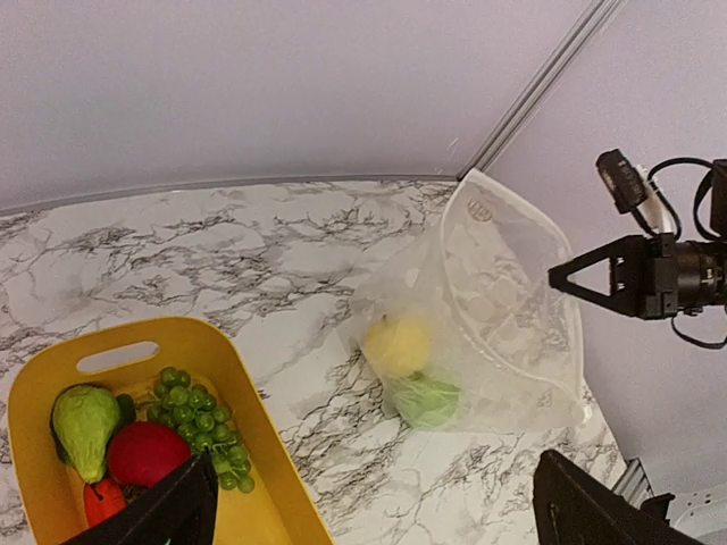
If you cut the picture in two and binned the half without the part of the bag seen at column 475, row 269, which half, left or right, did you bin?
left
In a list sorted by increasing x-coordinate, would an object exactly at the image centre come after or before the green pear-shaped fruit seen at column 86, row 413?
after
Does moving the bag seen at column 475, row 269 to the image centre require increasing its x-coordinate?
no
